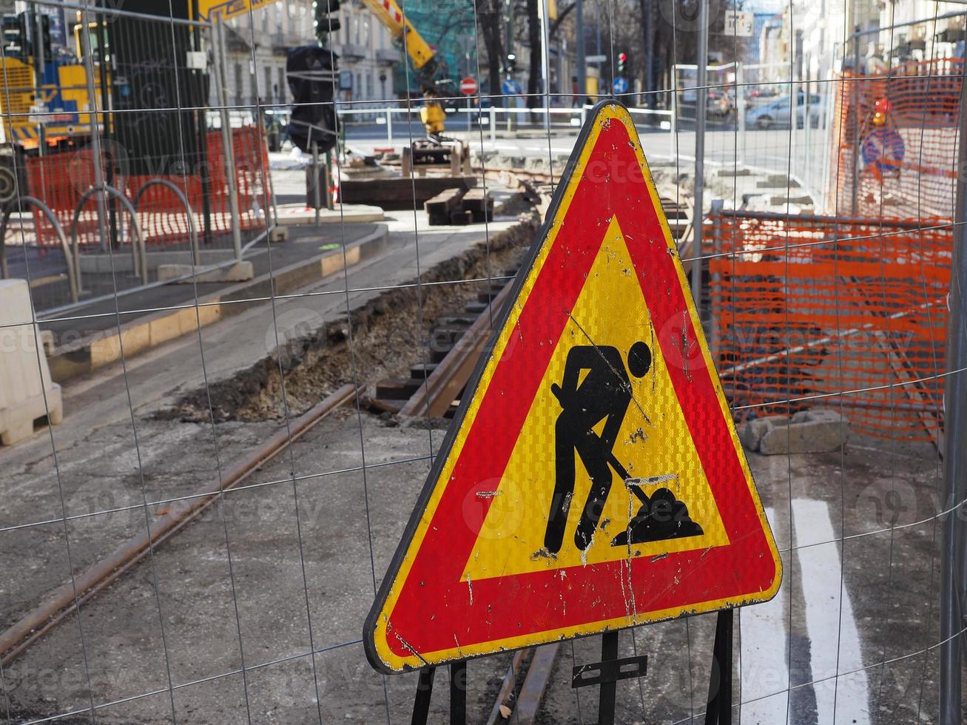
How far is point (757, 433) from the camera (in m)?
6.301
